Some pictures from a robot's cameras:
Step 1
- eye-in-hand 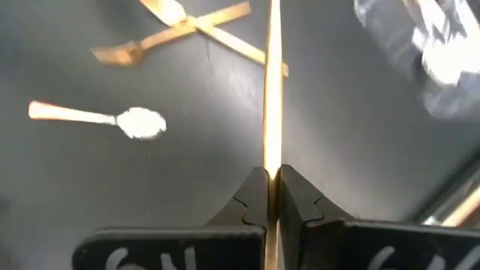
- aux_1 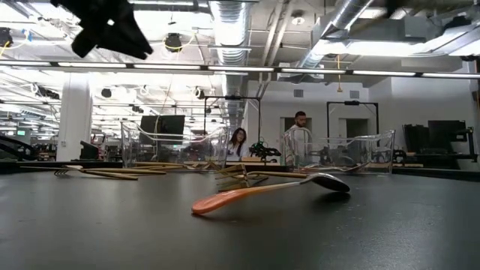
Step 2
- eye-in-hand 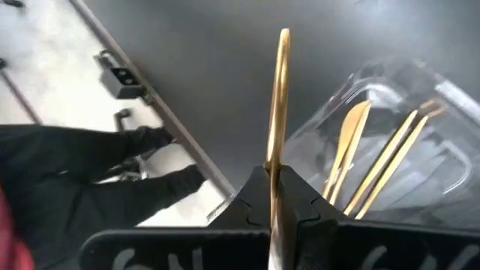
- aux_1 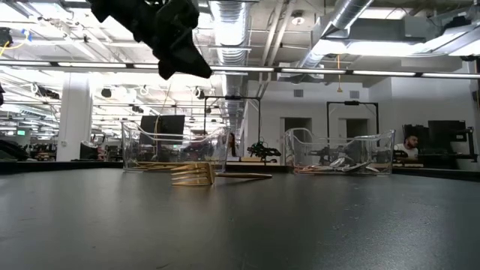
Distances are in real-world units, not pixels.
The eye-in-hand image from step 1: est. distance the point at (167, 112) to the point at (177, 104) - 1.7 cm
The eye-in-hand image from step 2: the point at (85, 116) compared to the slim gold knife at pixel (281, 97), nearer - the slim gold knife at pixel (281, 97)
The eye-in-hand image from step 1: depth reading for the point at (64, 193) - 30.7 cm
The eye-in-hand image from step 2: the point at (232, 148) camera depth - 35.9 cm
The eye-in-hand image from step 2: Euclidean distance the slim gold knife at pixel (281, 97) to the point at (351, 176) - 23.4 cm
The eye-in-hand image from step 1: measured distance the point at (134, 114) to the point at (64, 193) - 13.3 cm
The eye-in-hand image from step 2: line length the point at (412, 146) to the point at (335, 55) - 13.1 cm
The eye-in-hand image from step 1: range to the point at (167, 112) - 32.5 cm
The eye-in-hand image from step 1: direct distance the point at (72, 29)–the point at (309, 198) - 37.7 cm
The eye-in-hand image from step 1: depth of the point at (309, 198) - 7.4 cm
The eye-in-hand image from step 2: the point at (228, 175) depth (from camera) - 36.9 cm
